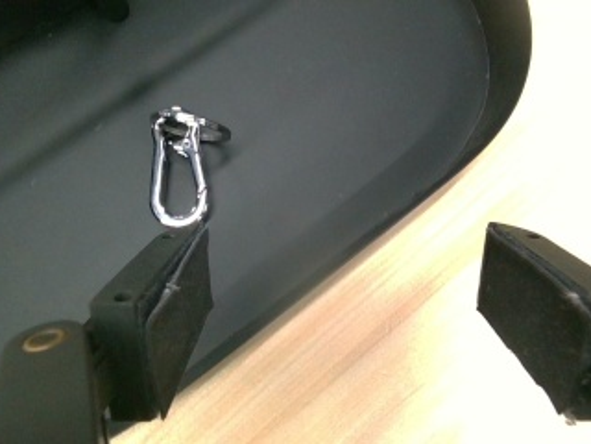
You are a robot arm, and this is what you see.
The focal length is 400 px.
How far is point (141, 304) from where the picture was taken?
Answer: 67 mm
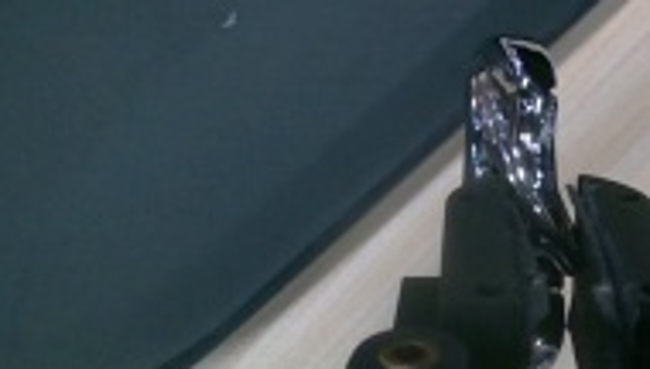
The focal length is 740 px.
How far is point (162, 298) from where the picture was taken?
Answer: 203 mm
